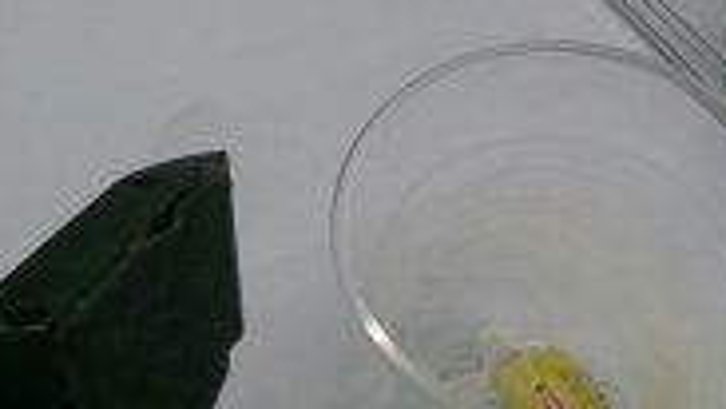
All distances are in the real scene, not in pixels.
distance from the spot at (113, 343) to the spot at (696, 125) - 10.4 centimeters
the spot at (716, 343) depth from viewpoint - 14.3 centimeters
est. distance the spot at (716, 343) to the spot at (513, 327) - 7.4 centimeters
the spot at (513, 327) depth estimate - 21.3 centimeters
